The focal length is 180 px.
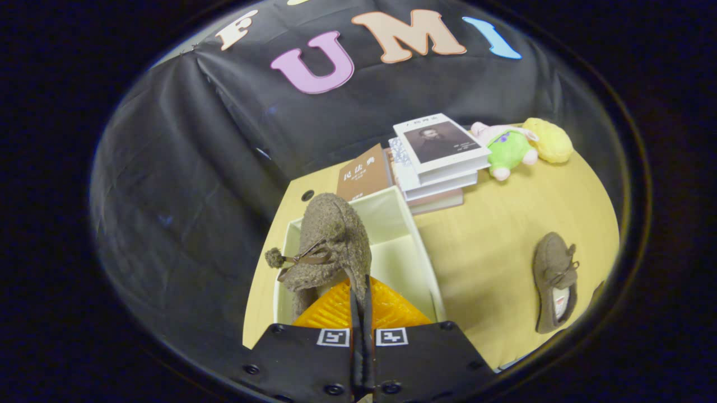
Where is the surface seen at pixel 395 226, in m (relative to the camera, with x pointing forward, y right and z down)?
(0.330, 0.060, 0.037)

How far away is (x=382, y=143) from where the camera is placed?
76.7cm

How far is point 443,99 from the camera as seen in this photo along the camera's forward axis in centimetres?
55.1

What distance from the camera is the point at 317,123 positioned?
712 millimetres

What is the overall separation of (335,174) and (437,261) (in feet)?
1.648

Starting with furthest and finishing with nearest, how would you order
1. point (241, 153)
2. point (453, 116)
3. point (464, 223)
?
point (241, 153) > point (453, 116) > point (464, 223)

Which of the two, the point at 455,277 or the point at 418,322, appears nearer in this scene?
the point at 418,322

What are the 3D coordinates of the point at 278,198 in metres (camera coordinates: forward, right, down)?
(0.899, -0.444, -0.058)

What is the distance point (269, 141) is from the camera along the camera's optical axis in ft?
2.522

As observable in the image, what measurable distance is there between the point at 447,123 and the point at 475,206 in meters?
0.271

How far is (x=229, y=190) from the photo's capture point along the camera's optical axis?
0.668 metres

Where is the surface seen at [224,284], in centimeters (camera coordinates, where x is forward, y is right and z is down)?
(54.4, -58.4, 36.8)

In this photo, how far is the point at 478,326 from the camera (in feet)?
0.658

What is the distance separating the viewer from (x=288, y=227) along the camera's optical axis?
0.297 meters

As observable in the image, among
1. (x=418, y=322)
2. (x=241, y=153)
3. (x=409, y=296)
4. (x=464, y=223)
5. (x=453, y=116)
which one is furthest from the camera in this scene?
(x=241, y=153)

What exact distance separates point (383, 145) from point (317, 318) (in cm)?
80.2

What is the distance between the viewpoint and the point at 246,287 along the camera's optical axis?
643 millimetres

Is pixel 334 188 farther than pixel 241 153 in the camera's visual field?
No

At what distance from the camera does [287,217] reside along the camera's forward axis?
63.7cm

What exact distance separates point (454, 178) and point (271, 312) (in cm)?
59.5

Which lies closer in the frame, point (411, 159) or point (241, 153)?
point (411, 159)

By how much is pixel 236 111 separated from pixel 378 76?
68.8 centimetres

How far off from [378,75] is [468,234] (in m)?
0.690
